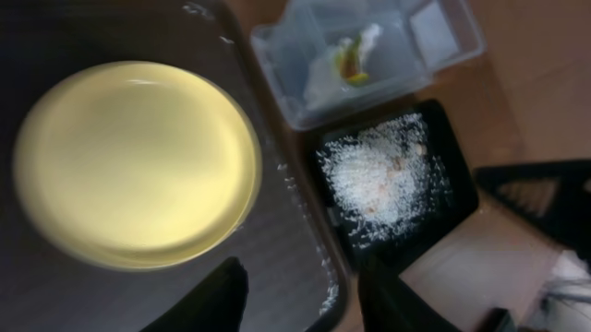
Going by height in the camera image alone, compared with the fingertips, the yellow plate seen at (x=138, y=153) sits higher.
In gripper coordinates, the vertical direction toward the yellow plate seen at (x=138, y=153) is down.
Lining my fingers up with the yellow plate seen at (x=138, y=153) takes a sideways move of 14.4 centimetres to the left.
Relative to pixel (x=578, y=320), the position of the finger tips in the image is higher.
